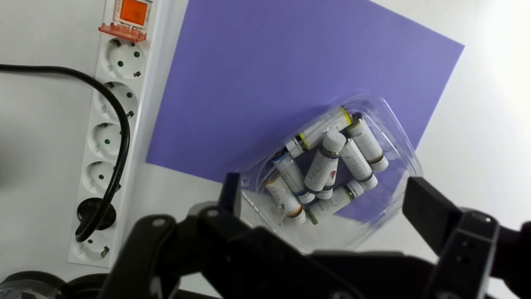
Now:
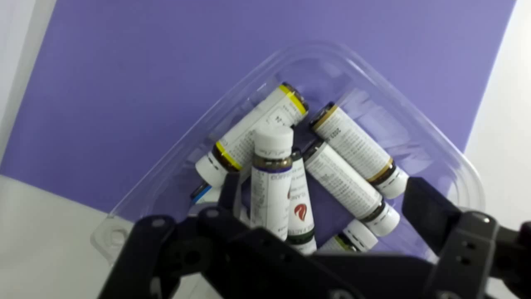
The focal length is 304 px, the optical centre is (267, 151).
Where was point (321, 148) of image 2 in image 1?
[349, 141]
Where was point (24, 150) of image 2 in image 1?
[162, 146]
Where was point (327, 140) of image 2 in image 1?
[353, 137]
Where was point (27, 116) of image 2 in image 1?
[162, 124]
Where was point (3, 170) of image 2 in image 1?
[149, 160]
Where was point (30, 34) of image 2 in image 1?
[160, 68]
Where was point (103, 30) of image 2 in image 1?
[212, 66]
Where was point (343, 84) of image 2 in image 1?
[361, 100]
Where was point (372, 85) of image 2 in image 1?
[378, 101]
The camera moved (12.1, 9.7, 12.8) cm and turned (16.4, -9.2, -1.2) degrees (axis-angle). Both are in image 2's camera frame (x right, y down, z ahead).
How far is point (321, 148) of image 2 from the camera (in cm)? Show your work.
Same point in image 1: (349, 141)
Lens distortion: small
Without the rotation = (349, 141) rotated by (-16.4, 9.2, 1.2) degrees = (408, 234)
Shift in x = 408 - 321 = 87 px
Pixels from centre = 408 - 267 = 141 px
Depth = (focal length * move right - pixels from centre * move ahead) / shift = (304 * 12.1 - 141 * 12.8) / 87 = (3678.4 - 1804.8) / 87 = 1873.6 / 87 = 21.5 cm
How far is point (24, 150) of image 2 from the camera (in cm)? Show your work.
Same point in image 1: (162, 146)
Lens distortion: small
Without the rotation = (162, 146) rotated by (-16.4, 9.2, 1.2) degrees = (211, 232)
Shift in x = 211 - 24 = 187 px
Pixels from centre = 211 - 267 = -56 px
Depth = (focal length * move right - pixels from centre * move ahead) / shift = (304 * 12.1 - (-56) * 12.8) / 187 = (3678.4 - (-716.8)) / 187 = 4395.2 / 187 = 23.5 cm
